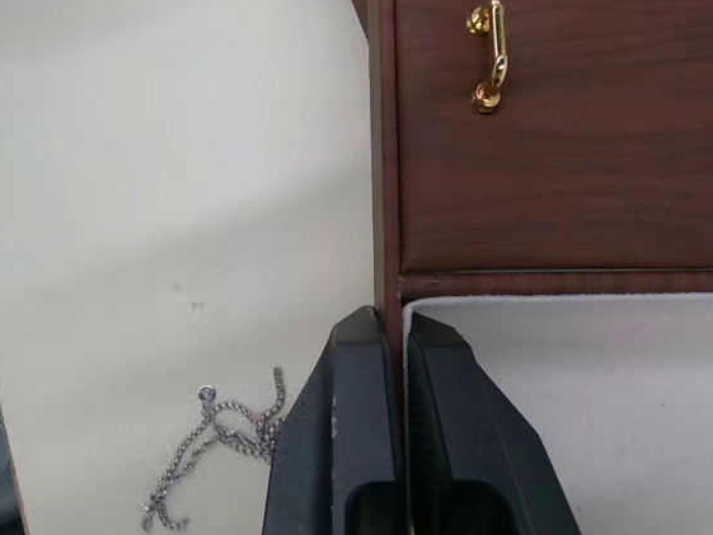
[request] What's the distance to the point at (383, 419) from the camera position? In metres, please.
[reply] Approximately 0.065 meters
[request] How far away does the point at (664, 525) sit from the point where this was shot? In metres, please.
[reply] Approximately 0.098 meters
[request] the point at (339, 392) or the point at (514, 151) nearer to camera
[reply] The point at (339, 392)
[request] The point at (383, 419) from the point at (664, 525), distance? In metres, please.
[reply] Approximately 0.074 meters
